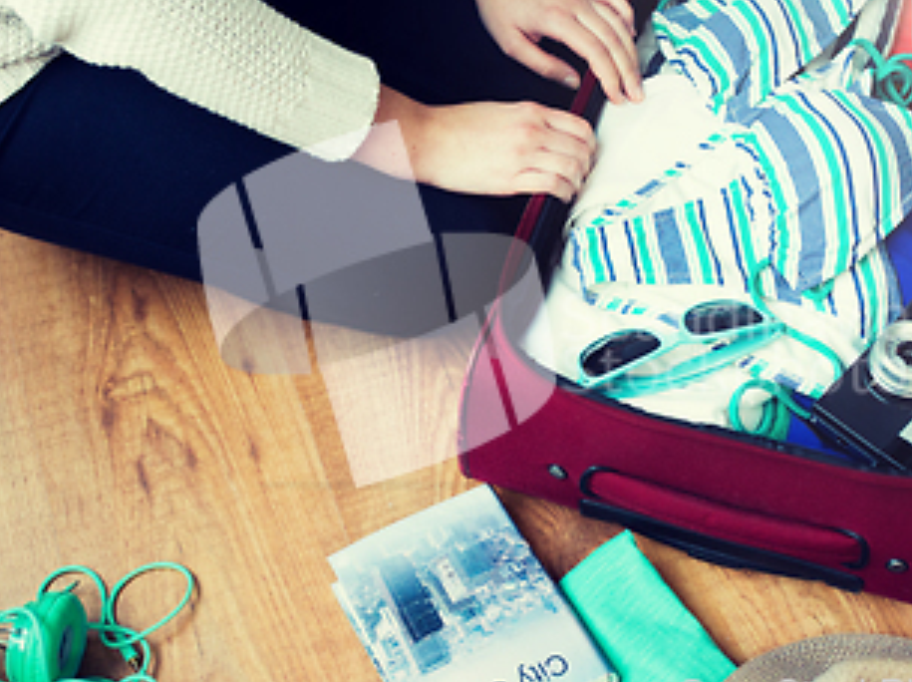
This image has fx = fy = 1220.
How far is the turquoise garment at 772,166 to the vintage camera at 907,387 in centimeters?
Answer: 19.8 cm
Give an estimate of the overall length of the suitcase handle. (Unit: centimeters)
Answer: 21.2 cm
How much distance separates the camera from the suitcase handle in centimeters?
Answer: 87.2 cm
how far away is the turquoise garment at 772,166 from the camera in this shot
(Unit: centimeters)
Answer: 91.7 cm
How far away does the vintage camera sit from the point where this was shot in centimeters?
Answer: 83.0 cm
